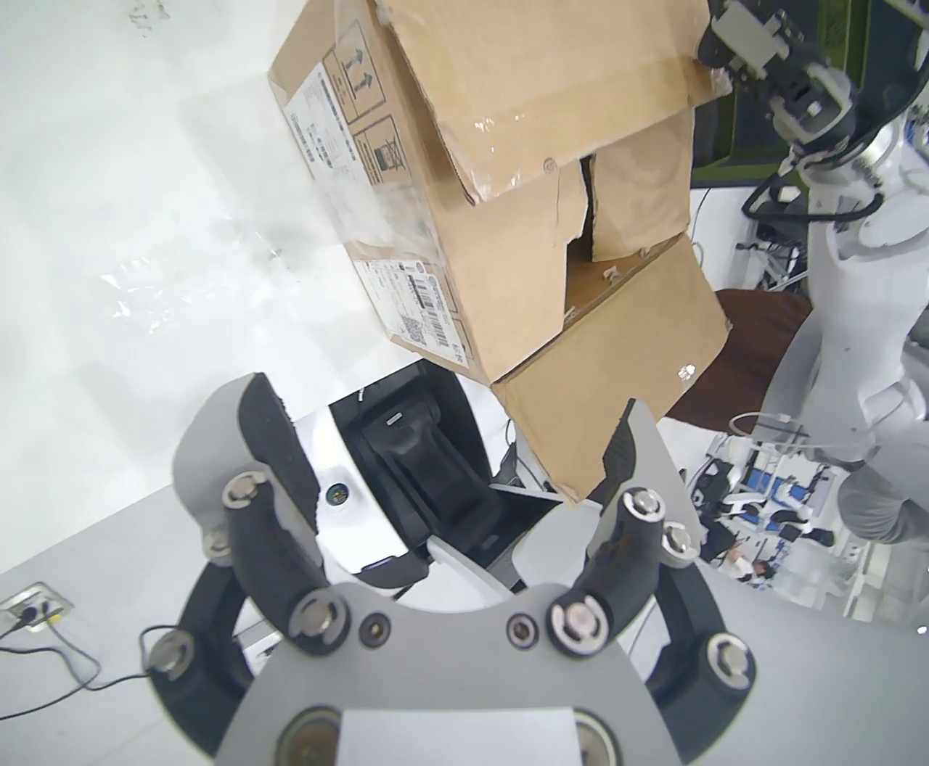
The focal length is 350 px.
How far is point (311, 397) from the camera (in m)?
0.344
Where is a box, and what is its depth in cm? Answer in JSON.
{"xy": [466, 286], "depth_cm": 21.3}
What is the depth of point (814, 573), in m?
4.137
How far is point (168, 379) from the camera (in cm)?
26.5
